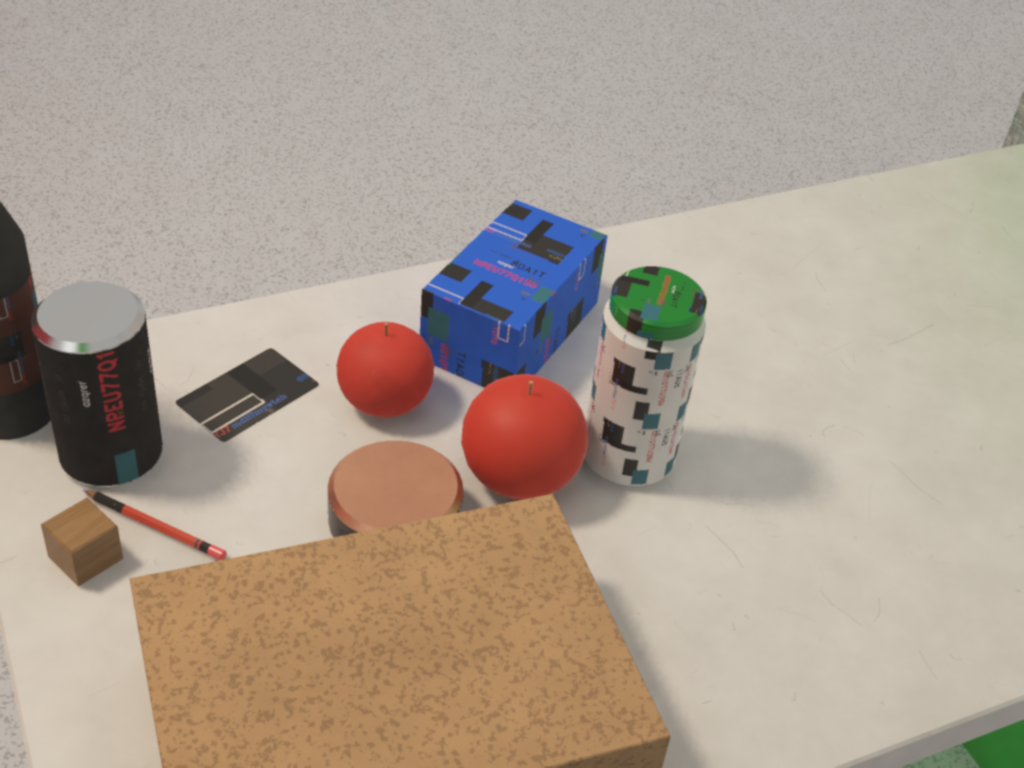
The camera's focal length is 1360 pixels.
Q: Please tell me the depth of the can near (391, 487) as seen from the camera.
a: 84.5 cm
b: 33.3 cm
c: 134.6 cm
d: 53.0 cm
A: a
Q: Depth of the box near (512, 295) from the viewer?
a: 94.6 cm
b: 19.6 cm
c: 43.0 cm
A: a
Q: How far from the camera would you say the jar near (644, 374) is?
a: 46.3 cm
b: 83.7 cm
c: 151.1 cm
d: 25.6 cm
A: b
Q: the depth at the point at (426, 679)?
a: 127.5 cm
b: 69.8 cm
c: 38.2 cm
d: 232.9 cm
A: b
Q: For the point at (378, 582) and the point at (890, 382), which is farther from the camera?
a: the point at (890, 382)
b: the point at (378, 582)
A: a
